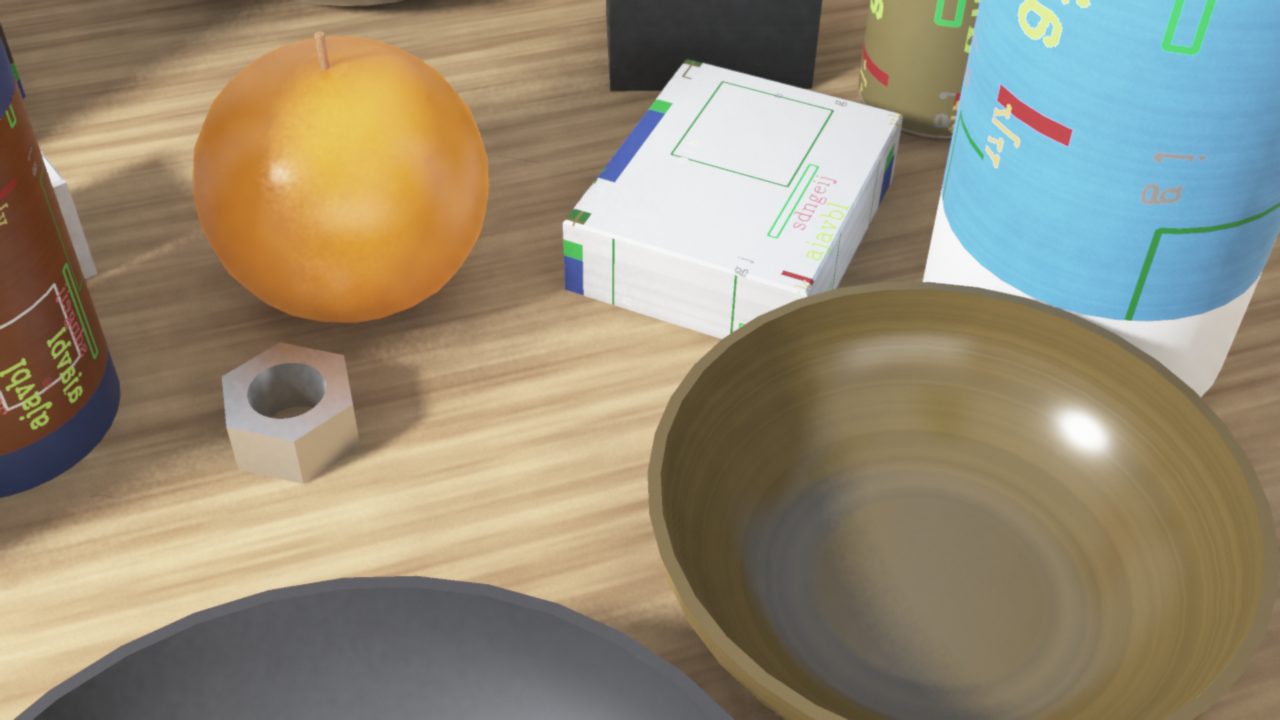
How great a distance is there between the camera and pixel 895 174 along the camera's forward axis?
1.559ft

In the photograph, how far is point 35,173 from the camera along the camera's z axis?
0.340 metres

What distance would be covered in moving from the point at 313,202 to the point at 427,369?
6.3 centimetres

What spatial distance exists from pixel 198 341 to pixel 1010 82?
0.234 m

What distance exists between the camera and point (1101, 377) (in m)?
0.367

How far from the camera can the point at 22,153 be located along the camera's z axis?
0.332 m

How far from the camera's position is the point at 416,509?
1.226ft

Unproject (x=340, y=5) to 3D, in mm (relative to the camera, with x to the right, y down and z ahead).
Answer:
(-109, -129, 528)

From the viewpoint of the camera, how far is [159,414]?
1.298ft

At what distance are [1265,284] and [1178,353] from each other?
79 mm

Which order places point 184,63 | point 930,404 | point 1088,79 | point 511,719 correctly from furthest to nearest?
point 184,63 → point 930,404 → point 1088,79 → point 511,719

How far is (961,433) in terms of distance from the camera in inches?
15.01

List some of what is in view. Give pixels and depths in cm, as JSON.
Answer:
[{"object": "box", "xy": [730, 200], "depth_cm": 42.1}, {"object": "bowl", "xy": [958, 514], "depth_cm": 37.0}]

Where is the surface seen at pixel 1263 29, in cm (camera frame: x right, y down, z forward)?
(13.2, -7.0, 30.8)

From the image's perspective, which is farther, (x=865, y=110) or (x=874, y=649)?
(x=865, y=110)

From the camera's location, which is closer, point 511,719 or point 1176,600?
point 511,719

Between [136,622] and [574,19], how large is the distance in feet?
0.936

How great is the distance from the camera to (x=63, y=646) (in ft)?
1.125
